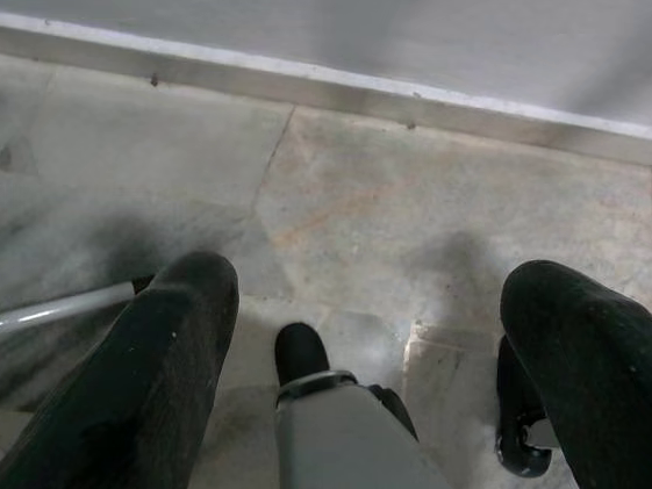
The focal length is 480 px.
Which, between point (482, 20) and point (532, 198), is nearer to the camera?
point (482, 20)

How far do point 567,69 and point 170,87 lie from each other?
1.757 ft

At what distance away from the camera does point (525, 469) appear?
60.2cm

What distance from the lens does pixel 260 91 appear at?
67.6cm

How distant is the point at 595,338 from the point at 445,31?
1.629ft

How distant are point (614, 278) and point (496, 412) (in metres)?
0.265

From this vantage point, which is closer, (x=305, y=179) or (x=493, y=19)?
(x=493, y=19)

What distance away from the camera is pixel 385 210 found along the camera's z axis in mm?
680

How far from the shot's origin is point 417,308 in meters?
0.661

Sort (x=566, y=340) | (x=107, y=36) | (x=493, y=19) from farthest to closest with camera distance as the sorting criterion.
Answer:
1. (x=107, y=36)
2. (x=493, y=19)
3. (x=566, y=340)

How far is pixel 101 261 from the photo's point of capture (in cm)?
66.5

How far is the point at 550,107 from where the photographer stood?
60.4 cm

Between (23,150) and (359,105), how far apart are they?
489mm

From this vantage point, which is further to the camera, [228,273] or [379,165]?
[379,165]

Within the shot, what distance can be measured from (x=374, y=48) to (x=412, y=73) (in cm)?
6.6

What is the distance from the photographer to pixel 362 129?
2.281ft

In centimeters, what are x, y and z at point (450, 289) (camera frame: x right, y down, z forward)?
(17.8, 6.5, 66.6)

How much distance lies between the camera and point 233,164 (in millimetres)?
684

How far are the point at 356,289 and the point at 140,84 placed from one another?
43.9cm

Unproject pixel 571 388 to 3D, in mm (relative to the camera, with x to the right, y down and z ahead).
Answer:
(41, 24, 78)

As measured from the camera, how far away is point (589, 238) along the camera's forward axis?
2.240 ft

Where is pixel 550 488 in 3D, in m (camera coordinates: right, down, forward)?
(0.305, 0.332, 0.629)

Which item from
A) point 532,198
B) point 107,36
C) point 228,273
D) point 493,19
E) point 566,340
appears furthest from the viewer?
point 532,198
